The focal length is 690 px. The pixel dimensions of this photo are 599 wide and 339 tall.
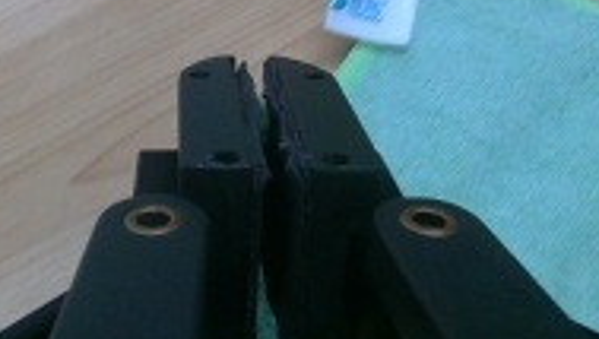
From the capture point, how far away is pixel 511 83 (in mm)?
205

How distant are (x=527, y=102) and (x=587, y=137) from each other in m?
0.018

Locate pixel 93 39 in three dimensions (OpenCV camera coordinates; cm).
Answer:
(-6.0, -3.8, 19.3)

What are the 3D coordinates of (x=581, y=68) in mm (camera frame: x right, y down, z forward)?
(81, -30, 212)

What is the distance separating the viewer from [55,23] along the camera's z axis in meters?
0.194

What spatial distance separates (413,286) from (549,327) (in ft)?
0.041

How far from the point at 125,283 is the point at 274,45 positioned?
0.142 metres

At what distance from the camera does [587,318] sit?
175 mm

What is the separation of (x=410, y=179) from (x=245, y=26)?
65mm

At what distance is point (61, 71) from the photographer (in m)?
0.186

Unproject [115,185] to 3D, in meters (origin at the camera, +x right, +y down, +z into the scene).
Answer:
(-0.047, 0.004, 0.173)

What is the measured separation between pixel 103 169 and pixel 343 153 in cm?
10.1

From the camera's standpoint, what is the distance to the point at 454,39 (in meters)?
0.210

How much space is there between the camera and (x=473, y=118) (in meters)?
0.198

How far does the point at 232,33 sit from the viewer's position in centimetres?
20.1

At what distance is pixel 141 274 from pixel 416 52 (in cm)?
15.3

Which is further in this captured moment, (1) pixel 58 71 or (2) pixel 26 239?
(1) pixel 58 71

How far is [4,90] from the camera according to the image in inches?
7.12

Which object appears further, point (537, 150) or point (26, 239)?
point (537, 150)

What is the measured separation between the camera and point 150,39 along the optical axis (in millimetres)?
196

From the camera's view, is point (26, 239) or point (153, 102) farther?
point (153, 102)
